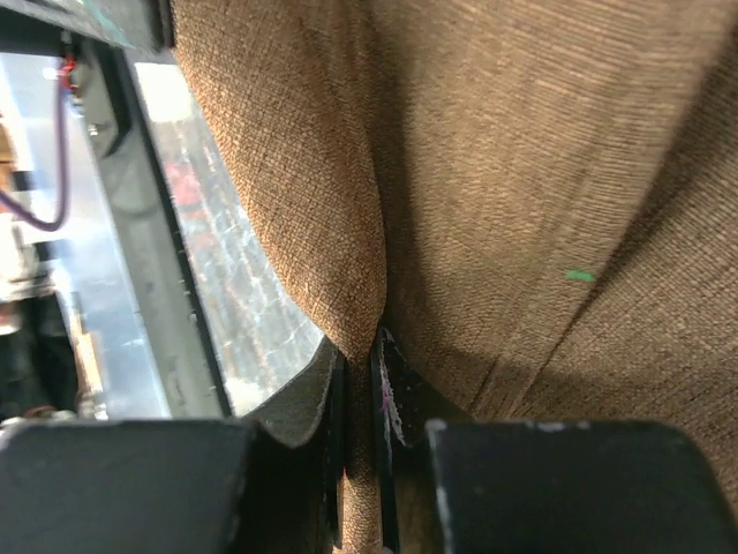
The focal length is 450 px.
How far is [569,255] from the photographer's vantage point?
9.9 centimetres

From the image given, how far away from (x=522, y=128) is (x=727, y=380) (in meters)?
0.063

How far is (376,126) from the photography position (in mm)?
123

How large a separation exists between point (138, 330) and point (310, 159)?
34.9 centimetres

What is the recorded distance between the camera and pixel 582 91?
0.087 metres

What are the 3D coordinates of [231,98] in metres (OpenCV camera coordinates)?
(-0.032, -0.042, 0.104)

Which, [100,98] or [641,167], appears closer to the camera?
[641,167]

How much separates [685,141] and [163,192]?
28.1 centimetres

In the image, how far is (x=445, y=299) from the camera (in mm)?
123

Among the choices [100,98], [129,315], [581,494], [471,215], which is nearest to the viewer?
[581,494]

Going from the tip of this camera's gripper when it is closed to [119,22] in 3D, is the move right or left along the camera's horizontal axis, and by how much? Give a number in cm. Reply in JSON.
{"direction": "left", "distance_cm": 4.1}

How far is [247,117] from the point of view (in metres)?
0.105

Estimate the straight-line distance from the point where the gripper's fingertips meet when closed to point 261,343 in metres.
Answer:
0.094

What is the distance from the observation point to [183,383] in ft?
1.093

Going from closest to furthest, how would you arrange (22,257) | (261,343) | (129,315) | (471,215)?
(471,215) < (261,343) < (129,315) < (22,257)

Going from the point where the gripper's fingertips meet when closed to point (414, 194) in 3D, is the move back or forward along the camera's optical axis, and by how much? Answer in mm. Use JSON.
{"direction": "back", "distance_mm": 29}

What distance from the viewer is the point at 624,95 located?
83mm

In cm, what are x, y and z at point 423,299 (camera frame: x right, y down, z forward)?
(1.6, 0.6, 12.8)

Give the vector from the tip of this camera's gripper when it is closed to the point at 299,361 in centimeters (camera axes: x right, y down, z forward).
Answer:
(-2.8, 1.7, 5.4)

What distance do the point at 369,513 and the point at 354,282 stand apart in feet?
0.208

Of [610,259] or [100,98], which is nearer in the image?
[610,259]

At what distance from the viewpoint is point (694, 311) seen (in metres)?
0.085

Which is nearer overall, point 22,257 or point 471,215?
point 471,215

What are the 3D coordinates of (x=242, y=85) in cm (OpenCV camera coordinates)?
(-2.9, -4.4, 10.3)

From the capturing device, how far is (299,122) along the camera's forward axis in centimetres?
10.5

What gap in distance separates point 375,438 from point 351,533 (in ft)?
0.114

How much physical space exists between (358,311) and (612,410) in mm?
63
